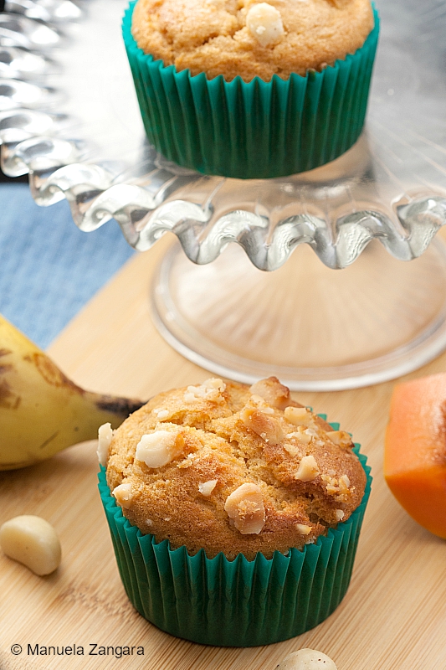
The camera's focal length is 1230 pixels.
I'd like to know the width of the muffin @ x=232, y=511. about 2.8 inches
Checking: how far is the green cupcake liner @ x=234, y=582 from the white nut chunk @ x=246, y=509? about 0.8 inches
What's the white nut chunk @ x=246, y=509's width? about 0.4 inches
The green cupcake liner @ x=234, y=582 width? about 2.4 inches
